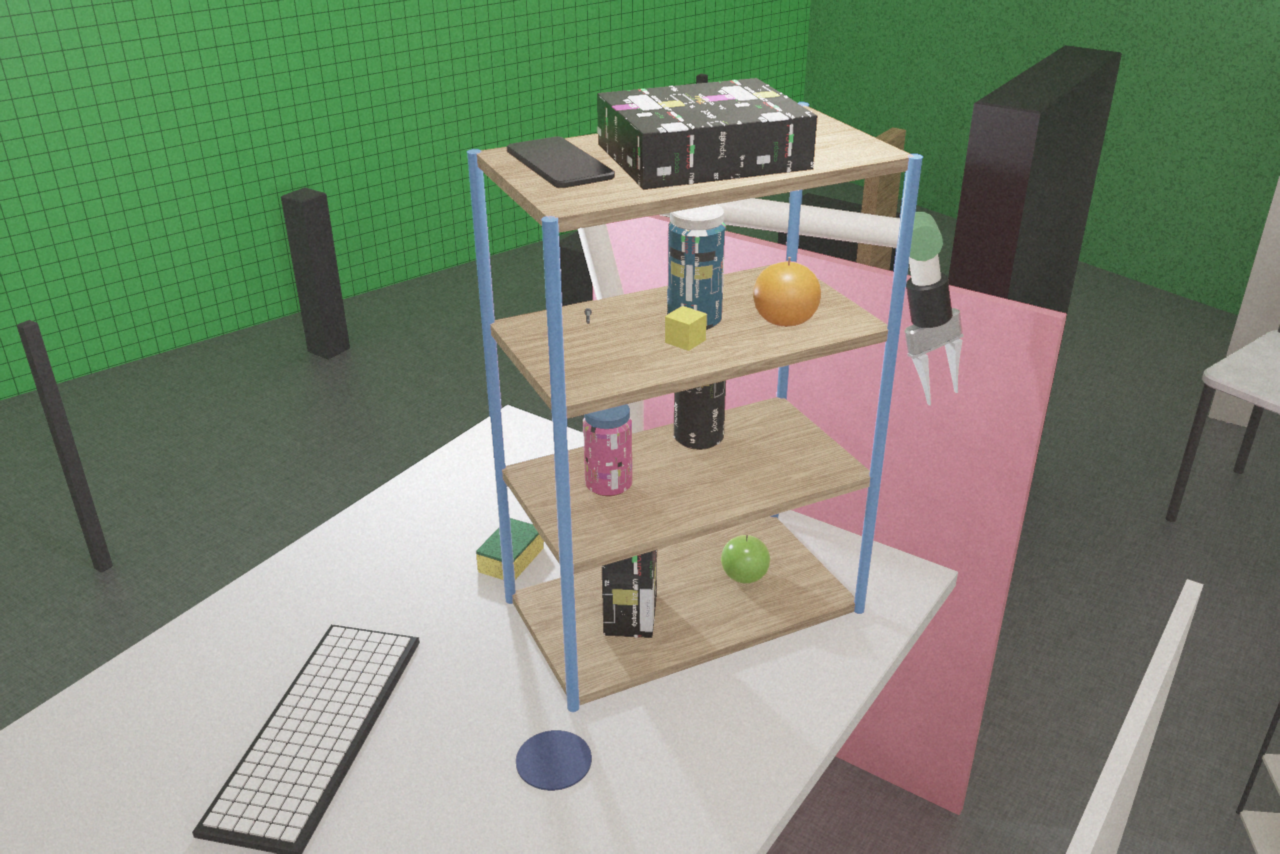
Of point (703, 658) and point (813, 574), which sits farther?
point (813, 574)

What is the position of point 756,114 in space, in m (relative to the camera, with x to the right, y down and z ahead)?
(0.124, -0.331, 1.208)

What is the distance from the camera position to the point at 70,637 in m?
2.78

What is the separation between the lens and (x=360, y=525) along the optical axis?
1.80 metres

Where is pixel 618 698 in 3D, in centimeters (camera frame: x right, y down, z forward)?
(-2.8, 35.1, 147.2)

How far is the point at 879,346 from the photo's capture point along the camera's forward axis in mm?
1938

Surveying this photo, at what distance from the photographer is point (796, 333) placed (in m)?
1.38

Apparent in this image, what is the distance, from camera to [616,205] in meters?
1.15

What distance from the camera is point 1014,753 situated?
245.0 centimetres

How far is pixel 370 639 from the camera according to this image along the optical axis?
154.5 centimetres

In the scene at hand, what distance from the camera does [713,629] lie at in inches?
61.49

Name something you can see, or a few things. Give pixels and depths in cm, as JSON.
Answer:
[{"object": "coaster", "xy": [553, 760], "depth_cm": 137.9}, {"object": "sponge", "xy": [521, 552], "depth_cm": 167.4}]

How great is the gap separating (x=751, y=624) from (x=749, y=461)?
0.754 feet

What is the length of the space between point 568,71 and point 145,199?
1757mm

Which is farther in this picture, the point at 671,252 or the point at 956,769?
the point at 956,769

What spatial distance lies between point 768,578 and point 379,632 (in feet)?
1.82

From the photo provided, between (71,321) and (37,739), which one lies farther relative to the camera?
(71,321)

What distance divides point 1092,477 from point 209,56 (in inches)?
122.01
